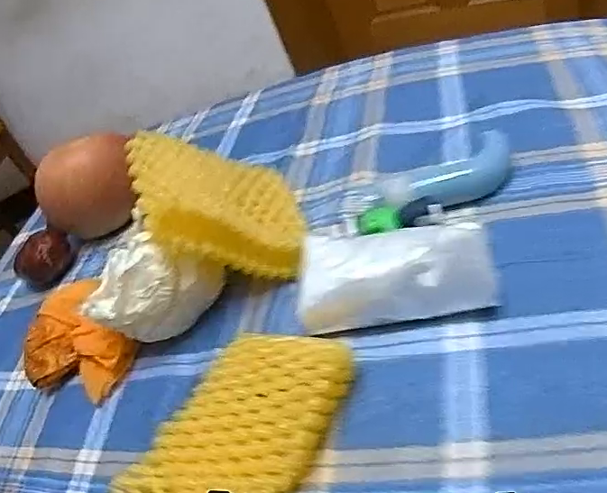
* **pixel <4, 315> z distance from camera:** 334 mm
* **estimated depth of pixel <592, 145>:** 231 mm
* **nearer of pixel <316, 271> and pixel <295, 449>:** pixel <295, 449>
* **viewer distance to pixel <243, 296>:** 240 mm
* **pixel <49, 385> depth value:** 253 mm
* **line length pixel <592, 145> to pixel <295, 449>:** 188 mm
